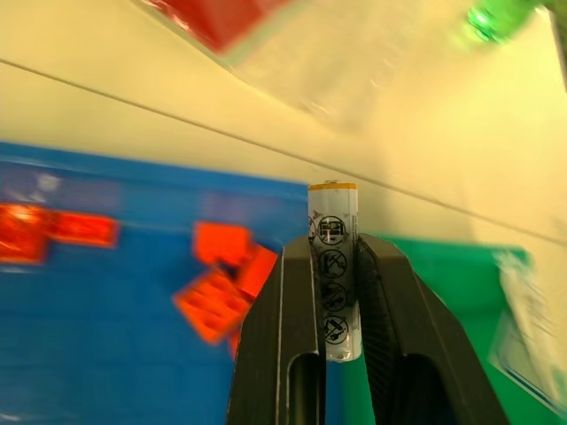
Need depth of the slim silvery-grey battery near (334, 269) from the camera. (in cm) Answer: 9.1 cm
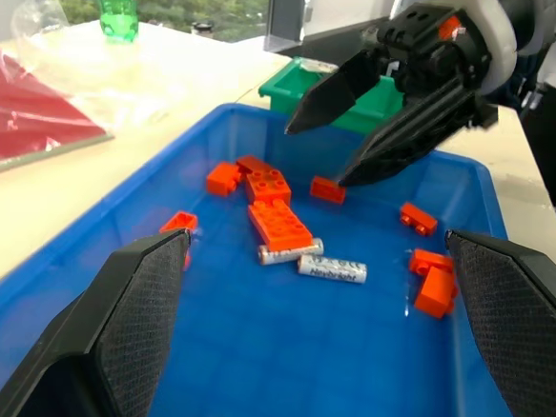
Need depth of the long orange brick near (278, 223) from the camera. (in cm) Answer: 27.5 cm
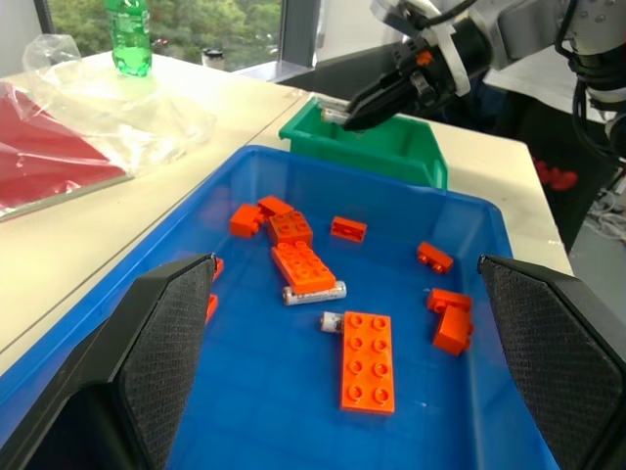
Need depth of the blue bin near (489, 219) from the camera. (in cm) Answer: 31.9 cm
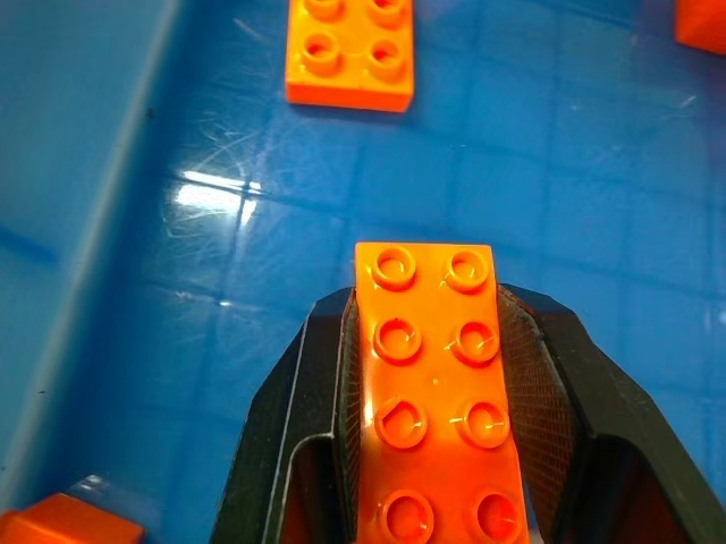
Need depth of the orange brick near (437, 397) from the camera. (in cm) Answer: 8.6 cm
